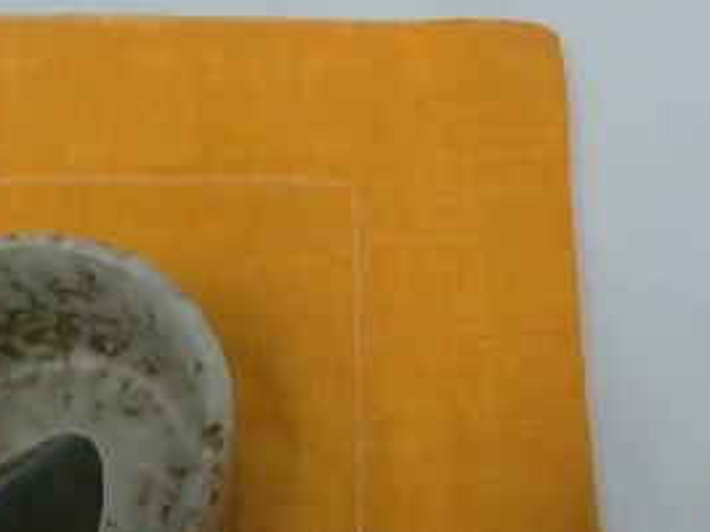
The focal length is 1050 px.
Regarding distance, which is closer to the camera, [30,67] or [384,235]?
[384,235]

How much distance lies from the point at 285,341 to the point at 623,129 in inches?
3.78

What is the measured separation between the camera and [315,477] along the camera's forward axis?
0.20 m

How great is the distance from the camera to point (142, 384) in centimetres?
20.8

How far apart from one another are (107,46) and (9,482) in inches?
6.08

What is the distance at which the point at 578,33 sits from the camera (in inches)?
10.26

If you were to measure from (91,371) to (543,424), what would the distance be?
0.297 feet

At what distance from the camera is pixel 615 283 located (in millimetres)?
224

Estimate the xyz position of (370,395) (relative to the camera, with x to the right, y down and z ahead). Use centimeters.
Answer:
(0.4, 2.6, 21.0)

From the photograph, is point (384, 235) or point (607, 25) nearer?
point (384, 235)

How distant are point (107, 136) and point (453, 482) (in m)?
0.11

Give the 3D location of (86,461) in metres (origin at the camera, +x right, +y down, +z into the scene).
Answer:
(-0.037, 0.027, 0.146)

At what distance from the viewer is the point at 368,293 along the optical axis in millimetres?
222

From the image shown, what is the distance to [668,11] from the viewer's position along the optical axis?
0.868 feet

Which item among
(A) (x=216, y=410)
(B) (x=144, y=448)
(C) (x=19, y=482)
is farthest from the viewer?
(B) (x=144, y=448)

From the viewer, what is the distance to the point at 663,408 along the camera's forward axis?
0.21 meters

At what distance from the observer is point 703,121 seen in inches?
9.70

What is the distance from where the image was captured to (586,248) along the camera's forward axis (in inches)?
8.99

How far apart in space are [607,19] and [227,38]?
9.5cm

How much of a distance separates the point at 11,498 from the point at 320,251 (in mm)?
115

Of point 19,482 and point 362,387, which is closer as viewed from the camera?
point 19,482

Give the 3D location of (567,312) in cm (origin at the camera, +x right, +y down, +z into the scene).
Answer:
(4.6, 1.0, 22.0)

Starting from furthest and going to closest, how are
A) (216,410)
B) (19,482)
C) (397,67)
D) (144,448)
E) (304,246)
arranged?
1. (397,67)
2. (304,246)
3. (144,448)
4. (216,410)
5. (19,482)
